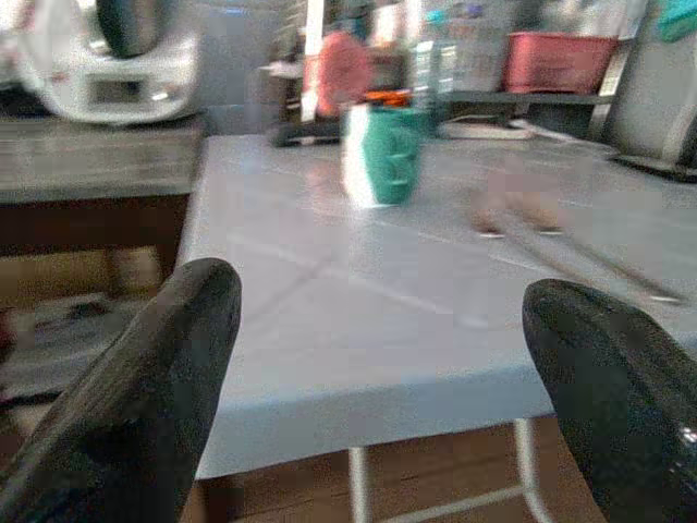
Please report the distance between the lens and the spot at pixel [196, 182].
55.6cm
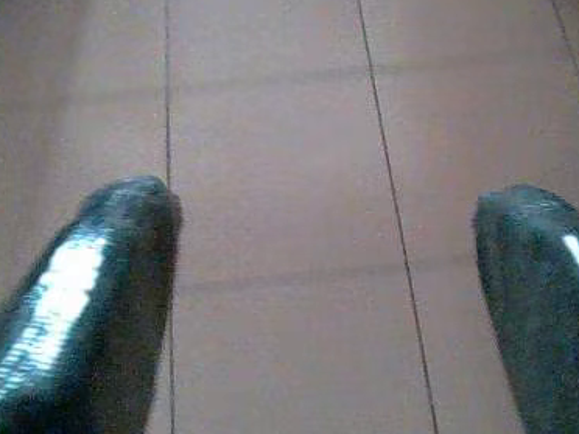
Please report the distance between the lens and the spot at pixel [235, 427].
71.0cm
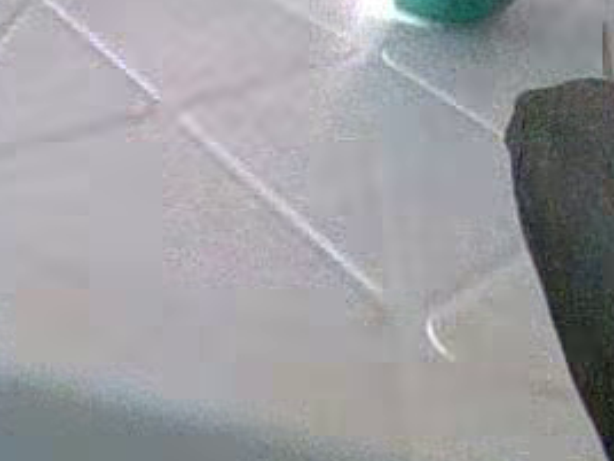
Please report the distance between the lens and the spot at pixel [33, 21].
33.5cm
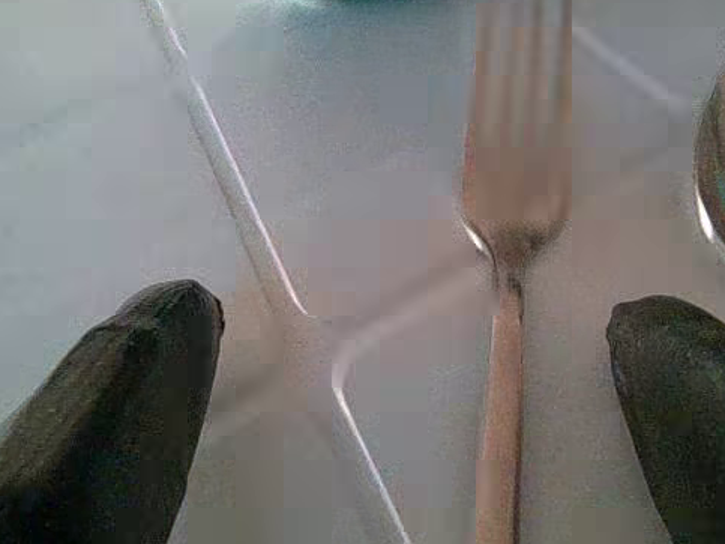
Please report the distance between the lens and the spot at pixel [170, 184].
14.7cm
